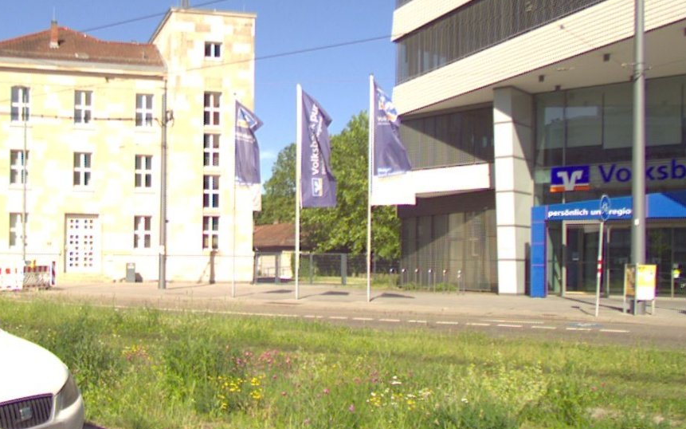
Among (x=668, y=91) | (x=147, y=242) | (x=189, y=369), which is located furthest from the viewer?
(x=147, y=242)

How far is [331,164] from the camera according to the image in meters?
27.1

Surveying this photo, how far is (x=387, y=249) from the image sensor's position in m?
71.2

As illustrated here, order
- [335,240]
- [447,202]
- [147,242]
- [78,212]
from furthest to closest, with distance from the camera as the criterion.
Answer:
[335,240]
[147,242]
[78,212]
[447,202]

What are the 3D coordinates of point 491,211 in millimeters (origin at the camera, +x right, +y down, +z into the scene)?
(6502, -70, 38950)

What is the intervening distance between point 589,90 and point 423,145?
7425 millimetres

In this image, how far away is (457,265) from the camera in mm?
40151

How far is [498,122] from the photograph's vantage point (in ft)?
114

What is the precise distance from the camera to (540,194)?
117ft

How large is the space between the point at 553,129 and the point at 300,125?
1339cm

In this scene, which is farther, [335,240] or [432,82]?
[335,240]

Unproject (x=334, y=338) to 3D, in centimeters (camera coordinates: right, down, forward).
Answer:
(-17, 200, 1344)

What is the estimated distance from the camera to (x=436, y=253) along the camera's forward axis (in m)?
41.5

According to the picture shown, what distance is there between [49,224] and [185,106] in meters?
10.2

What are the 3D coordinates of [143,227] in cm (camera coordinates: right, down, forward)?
(-1165, 68, 4543)

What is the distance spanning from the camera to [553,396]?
7545mm

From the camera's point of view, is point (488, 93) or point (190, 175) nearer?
point (488, 93)

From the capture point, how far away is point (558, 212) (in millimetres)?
32866

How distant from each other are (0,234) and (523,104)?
27444 millimetres

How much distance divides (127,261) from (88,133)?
299 inches

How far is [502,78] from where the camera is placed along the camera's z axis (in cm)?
3314

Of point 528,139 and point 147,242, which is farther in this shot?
point 147,242

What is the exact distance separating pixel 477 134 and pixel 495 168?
69.4 inches
